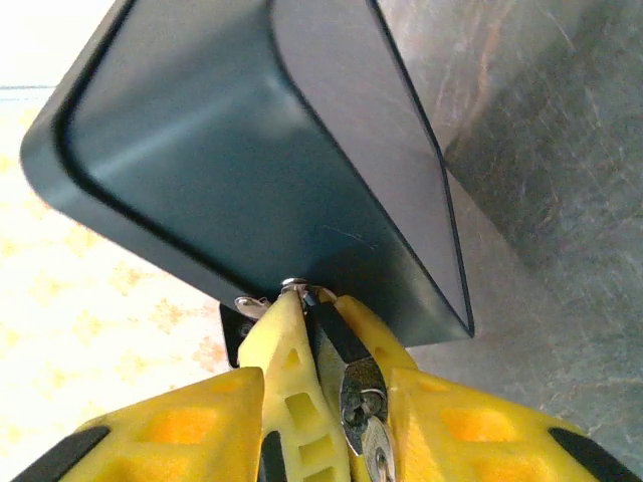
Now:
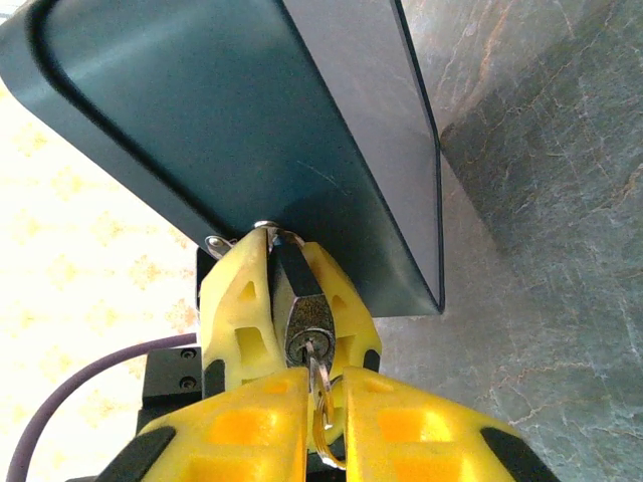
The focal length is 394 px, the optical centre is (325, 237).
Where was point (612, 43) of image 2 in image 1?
[615, 53]
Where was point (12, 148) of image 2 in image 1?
[24, 213]
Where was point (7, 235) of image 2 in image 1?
[29, 299]
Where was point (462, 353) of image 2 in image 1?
[504, 370]
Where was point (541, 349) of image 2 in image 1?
[589, 365]
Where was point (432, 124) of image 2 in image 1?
[437, 142]
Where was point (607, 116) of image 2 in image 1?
[623, 126]
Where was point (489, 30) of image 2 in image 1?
[482, 45]
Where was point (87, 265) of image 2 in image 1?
[110, 317]
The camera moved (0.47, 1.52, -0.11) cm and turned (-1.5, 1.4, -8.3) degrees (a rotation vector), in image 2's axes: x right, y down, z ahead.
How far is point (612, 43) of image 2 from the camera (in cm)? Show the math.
Same point in image 1: (615, 53)
Lens distortion: small
Without the rotation = (615, 53) rotated by (1.5, -1.4, 8.3) degrees = (627, 87)
Parallax in y = 87 - 43 = 44 px
Pixels from centre = 87 - 237 = -150 px
Depth = (focal length * move down - pixels from centre * move ahead) / parallax = (394 * 1.52 - (-150) * (-0.11)) / 44 = (598.88 - 16.5) / 44 = 582.38 / 44 = 13.2 cm
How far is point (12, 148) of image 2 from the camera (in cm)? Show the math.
Same point in image 1: (24, 213)
Lens distortion: small
Without the rotation = (24, 213) rotated by (1.5, -1.4, 8.3) degrees = (15, 157)
Parallax in y = 157 - 148 = 9 px, too small to triangulate
Depth ≈ 62.4 cm
